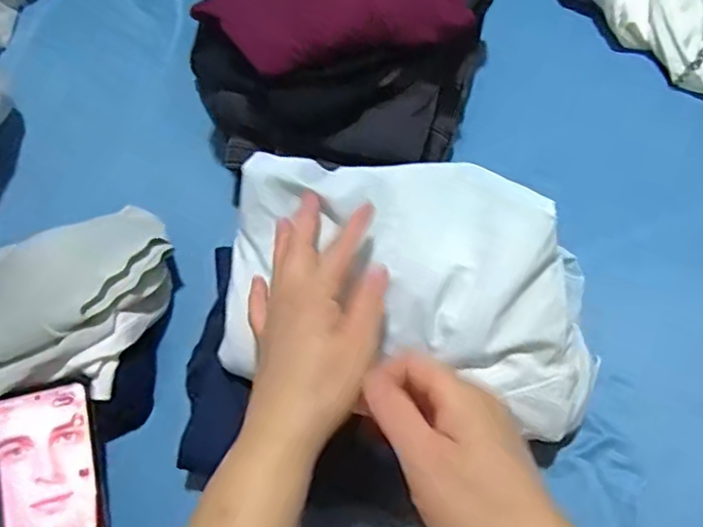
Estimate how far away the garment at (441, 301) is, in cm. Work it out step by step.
Opposite edges: (229, 281), (598, 361)
Real size ~ 28.2 cm
Size in pixels = sqrt((598 - 229)**2 + (361 - 281)**2) = 378 px
Focal length ~ 590 px
Depth = focal length * real size / size in pixels = 590 * 28.2 / 378 = 44.0 cm
